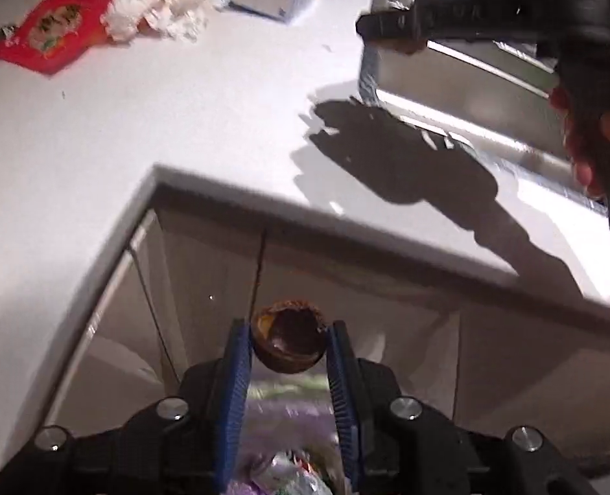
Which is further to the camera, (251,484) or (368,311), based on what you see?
(251,484)

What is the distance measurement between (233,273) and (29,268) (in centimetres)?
16.8

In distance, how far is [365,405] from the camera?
0.085 meters

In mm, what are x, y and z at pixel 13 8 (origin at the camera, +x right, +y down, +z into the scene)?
(-351, -292, 322)

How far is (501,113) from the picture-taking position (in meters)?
0.613

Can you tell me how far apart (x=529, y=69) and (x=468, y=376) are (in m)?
0.499

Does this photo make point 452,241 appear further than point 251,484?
No

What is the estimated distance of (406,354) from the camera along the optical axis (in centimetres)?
35.5

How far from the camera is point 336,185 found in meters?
0.230

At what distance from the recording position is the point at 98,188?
19.9 cm

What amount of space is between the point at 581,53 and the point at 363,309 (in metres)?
0.238

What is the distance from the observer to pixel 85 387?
0.215m

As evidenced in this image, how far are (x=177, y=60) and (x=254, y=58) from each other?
2.44 inches

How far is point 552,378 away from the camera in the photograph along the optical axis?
342mm

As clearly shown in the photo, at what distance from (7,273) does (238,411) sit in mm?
153

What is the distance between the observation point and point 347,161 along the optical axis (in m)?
0.244

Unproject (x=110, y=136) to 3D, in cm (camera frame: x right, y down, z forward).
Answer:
(-12.1, -7.0, 22.2)

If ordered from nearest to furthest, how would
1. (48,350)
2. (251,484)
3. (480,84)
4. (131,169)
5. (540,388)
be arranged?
(48,350)
(131,169)
(540,388)
(251,484)
(480,84)

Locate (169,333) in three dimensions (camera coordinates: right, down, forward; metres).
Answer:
(-0.143, 0.093, 0.401)

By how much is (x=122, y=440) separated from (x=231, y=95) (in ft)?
0.803

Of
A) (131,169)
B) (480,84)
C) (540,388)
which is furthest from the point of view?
(480,84)

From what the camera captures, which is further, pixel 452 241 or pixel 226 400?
pixel 452 241

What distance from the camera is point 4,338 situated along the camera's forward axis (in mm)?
142
